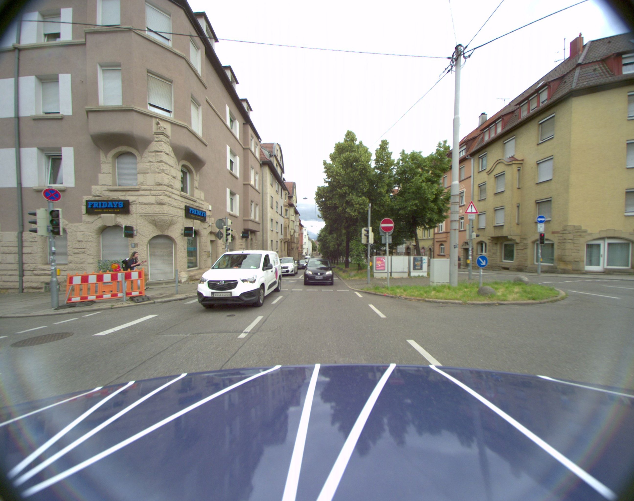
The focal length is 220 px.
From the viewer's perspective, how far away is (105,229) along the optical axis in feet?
33.2

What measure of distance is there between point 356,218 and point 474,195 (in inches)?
734

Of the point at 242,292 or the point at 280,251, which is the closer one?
the point at 242,292

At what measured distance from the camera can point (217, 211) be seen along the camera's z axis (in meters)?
15.2

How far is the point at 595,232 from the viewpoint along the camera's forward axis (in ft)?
51.3

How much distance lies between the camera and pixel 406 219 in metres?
17.8

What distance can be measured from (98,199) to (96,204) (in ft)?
0.78

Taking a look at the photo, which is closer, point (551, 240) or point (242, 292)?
point (242, 292)

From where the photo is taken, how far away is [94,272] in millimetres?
10109

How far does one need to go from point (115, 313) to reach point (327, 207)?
14.3 m

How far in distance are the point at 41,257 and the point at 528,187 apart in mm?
32690

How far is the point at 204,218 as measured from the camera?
42.9 ft

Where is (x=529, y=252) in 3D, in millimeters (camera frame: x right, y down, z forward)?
(18236, -41, 19202)

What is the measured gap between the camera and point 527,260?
63.7ft

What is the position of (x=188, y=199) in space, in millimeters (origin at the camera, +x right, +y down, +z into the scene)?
(-6779, -2819, 11658)

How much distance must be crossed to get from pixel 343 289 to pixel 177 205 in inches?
365

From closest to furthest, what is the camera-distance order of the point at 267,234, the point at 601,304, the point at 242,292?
the point at 242,292 → the point at 601,304 → the point at 267,234

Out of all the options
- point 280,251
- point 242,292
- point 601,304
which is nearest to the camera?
point 242,292

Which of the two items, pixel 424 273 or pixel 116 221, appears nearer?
pixel 116 221

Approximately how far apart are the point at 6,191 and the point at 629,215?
35622mm

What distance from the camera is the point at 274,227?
33.8 metres

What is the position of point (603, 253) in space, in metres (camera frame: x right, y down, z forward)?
(20.05, 0.04, 15.68)

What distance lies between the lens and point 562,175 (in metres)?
16.5
